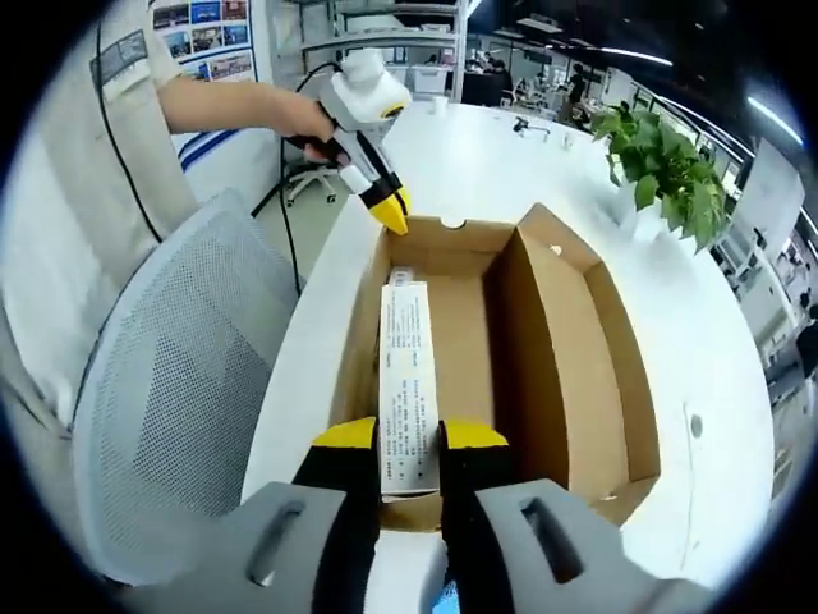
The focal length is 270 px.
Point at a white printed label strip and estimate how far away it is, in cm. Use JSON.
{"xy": [407, 399], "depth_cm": 11.5}
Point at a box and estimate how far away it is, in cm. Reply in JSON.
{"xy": [538, 361], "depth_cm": 20.8}
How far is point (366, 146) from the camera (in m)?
0.246
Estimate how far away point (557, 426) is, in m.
0.160
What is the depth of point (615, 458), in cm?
17.1
